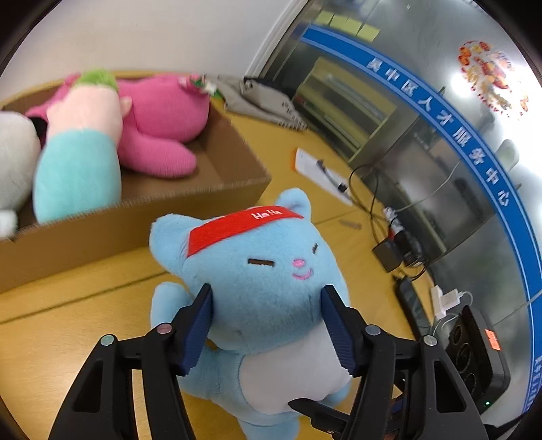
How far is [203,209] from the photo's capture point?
205 mm

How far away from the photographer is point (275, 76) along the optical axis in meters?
0.815

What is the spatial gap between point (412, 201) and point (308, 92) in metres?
0.620

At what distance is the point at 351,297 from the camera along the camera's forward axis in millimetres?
309

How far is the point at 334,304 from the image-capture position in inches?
3.76

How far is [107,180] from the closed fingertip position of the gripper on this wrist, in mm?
154

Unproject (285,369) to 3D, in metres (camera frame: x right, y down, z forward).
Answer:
(0.011, 0.087, 0.111)

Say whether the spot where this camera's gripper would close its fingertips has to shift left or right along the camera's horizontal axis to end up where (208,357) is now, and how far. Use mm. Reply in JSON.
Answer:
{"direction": "left", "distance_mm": 38}

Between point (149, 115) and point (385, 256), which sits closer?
point (149, 115)

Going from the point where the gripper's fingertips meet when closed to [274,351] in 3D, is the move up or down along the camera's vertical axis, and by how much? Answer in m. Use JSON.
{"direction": "down", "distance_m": 0.039}

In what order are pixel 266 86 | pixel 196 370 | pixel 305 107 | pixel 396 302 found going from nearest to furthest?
pixel 196 370, pixel 396 302, pixel 266 86, pixel 305 107

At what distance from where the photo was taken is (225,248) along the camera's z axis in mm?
112

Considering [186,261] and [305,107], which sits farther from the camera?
[305,107]

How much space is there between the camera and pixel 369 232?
0.468m

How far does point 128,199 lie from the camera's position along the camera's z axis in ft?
0.695

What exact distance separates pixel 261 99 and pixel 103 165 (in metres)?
0.589

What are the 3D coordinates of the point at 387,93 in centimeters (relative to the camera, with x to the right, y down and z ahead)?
(41.7, -48.7, 51.6)

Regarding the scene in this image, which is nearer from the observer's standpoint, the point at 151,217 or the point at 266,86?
the point at 151,217

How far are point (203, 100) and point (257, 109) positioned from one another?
13.95 inches

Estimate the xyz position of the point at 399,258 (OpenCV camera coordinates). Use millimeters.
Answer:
(290, 55, 388)

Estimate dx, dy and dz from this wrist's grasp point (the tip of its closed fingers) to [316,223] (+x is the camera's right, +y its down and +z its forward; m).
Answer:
(0.090, -0.051, 0.247)

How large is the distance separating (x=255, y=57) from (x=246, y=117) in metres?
0.507

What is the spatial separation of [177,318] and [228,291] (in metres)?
0.034

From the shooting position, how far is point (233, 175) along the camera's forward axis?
0.288m

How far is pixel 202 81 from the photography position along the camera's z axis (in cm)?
21.8

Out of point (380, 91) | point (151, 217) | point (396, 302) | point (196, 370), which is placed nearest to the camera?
point (196, 370)

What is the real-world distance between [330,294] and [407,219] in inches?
26.83
